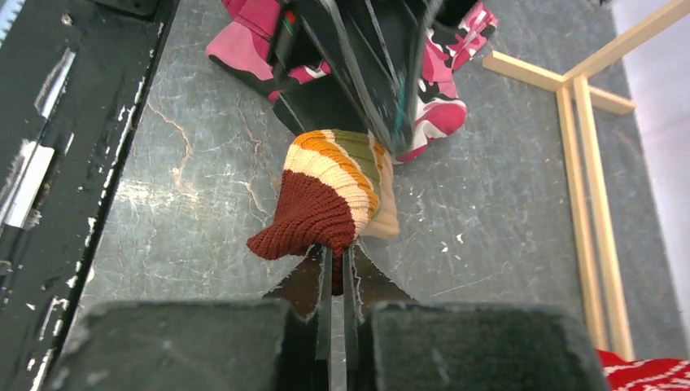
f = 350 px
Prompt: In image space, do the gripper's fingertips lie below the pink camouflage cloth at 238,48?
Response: yes

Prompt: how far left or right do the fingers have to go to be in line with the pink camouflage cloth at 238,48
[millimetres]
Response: left: 105

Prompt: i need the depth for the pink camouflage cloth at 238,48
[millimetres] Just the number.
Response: 355

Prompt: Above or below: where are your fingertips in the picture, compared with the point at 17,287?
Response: above

